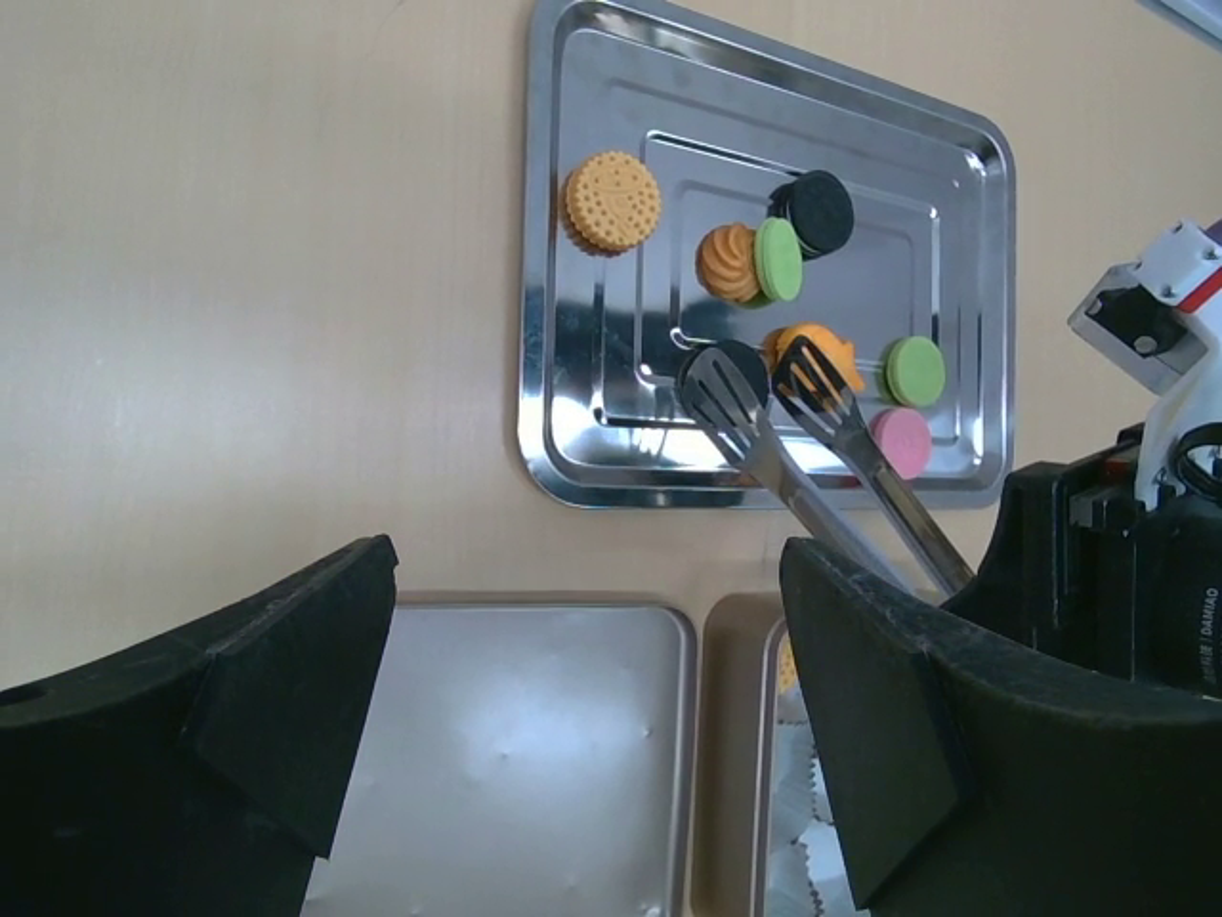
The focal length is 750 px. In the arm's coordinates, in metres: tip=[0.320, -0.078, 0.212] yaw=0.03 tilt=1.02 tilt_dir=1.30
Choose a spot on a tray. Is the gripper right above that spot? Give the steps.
Tray: pixel (728, 113)
Going straight down, the gripper lands at: (402, 532)
Offset right in the image ≈ 0.170 m
Offset up in the image ≈ 0.228 m
Image right, in the arm's axes = (cos(yaw), sin(yaw)) = (cos(0.03), sin(0.03)) = (1.000, 0.030)
Image up, in the arm's axes = (-sin(yaw), cos(yaw)) = (-0.030, 1.000)
Move = offset right · image right + offset up · image up = 0.170 · (1.000, 0.030) + 0.228 · (-0.030, 1.000) = (0.163, 0.233) m
New position = tip + move = (0.320, -0.078) + (0.163, 0.233) = (0.483, 0.155) m
Length of the move = √(0.163² + 0.233²) = 0.284 m
Lined up (within 0.02 m)? 0.284 ≥ 0.02, so no
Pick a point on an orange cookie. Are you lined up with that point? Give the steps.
Orange cookie: pixel (728, 249)
Going straight down, the gripper lands at: (402, 532)
Offset right in the image ≈ 0.162 m
Offset up in the image ≈ 0.147 m
Image right, in the arm's axes = (cos(yaw), sin(yaw)) = (cos(0.03), sin(0.03)) = (1.000, 0.030)
Image up, in the arm's axes = (-sin(yaw), cos(yaw)) = (-0.030, 1.000)
Move = offset right · image right + offset up · image up = 0.162 · (1.000, 0.030) + 0.147 · (-0.030, 1.000) = (0.158, 0.152) m
New position = tip + move = (0.320, -0.078) + (0.158, 0.152) = (0.478, 0.074) m
Length of the move = √(0.158² + 0.152²) = 0.219 m
Lined up (within 0.02 m)? 0.219 ≥ 0.02, so no
